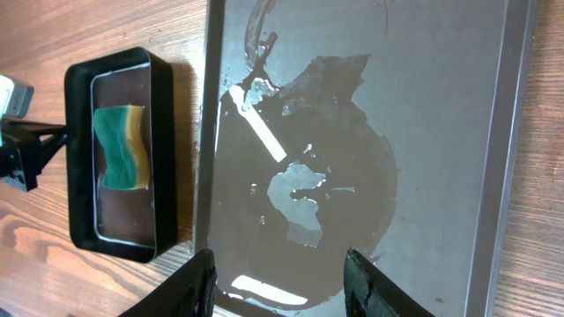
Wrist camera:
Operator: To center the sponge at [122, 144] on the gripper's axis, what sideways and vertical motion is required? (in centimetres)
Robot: Left 21.1 cm; down 7.0 cm.
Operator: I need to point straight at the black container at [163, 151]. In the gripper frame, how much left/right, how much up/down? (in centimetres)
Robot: Left 14.8 cm; down 7.1 cm.
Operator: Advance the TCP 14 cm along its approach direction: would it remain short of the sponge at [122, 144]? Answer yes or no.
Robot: Yes.
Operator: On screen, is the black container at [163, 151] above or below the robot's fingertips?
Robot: Above.
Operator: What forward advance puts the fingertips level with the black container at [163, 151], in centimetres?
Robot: About 25.9 cm.
